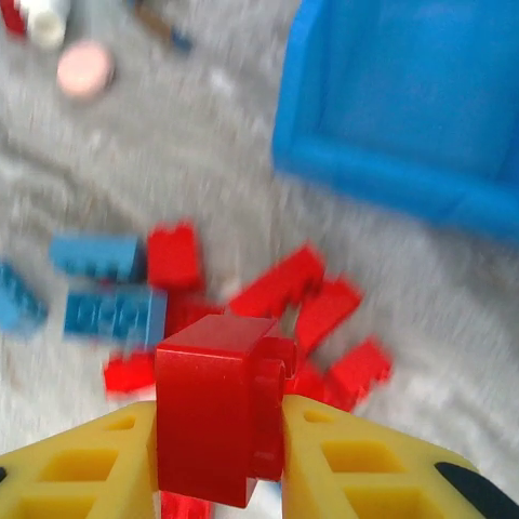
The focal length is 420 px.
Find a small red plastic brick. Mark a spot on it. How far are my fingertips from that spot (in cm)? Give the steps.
Where the fingertips would meet: at (219, 419), depth: about 9.3 cm
Small red plastic brick: at (211, 410), depth: about 8.1 cm
Forward = object depth - fingertip depth = 8.1 - 9.3 = -1.2 cm
Right of the fingertips: about -0.2 cm
Down from the fingertips: about -0.6 cm
Distance = sqrt(forward^2 + right^2 + down^2) = sqrt((-1.2)^2 + (-0.2)^2 + (-0.6)^2) = 1.4 cm
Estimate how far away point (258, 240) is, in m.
0.299
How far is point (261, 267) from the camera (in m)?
0.293
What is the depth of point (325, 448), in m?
0.069
